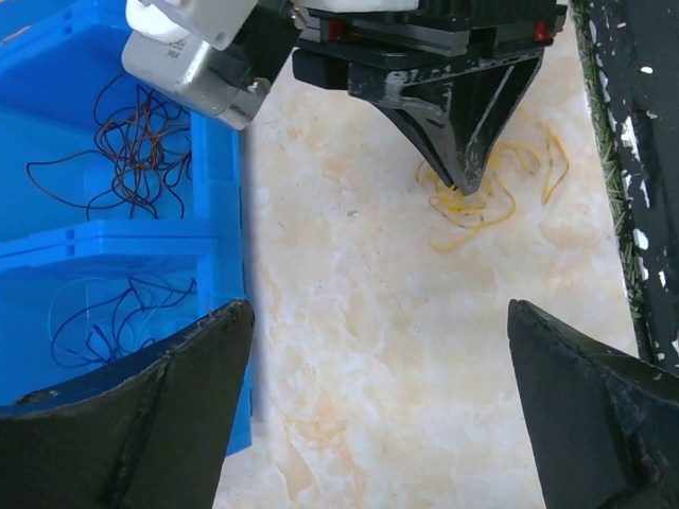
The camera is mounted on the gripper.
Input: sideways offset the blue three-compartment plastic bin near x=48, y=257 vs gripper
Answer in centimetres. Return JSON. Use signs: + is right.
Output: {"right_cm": -22.4}
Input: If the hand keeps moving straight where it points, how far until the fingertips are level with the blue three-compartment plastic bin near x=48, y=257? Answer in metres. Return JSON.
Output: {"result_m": 0.115}
